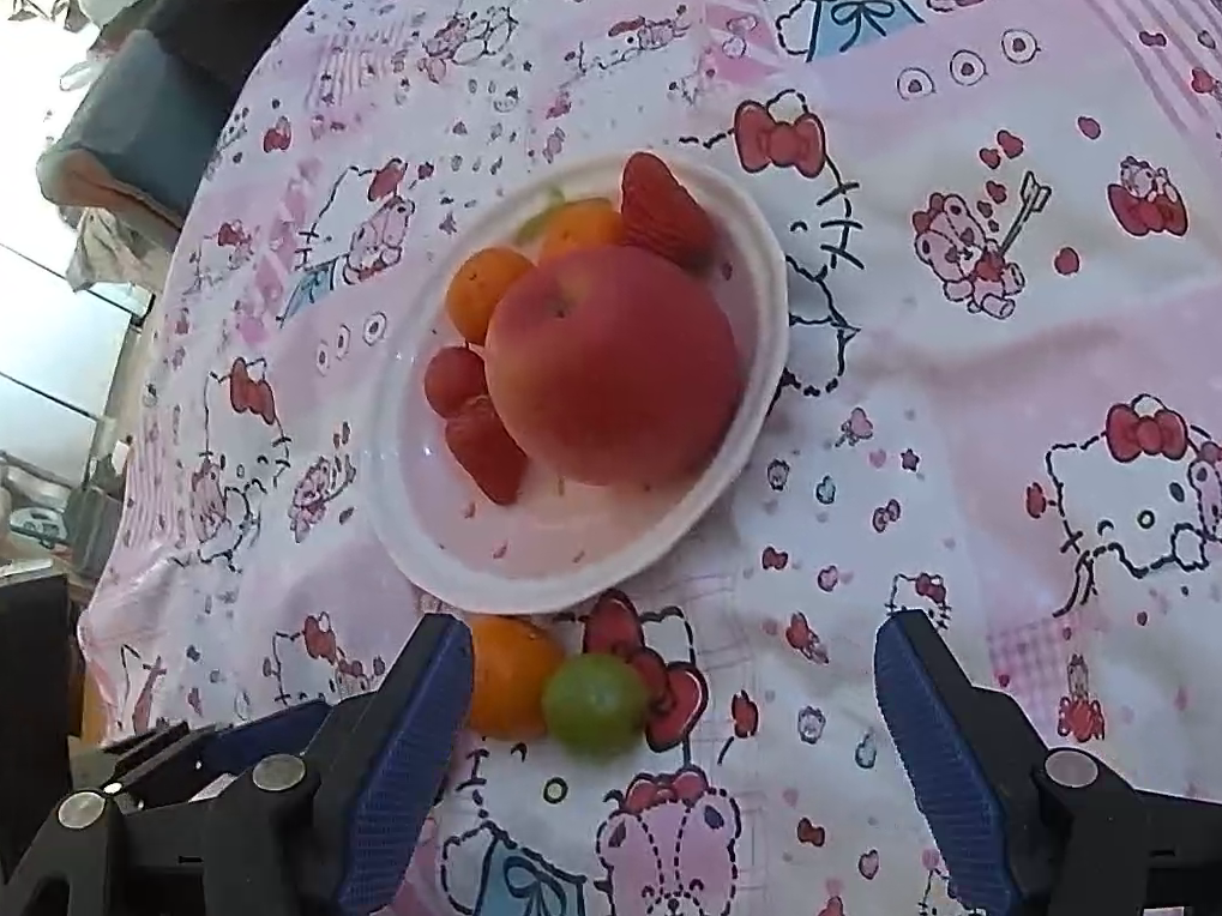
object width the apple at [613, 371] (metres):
0.08
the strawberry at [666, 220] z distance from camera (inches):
10
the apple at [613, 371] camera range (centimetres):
22
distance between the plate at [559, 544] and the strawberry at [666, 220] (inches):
5
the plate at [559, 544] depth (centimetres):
27
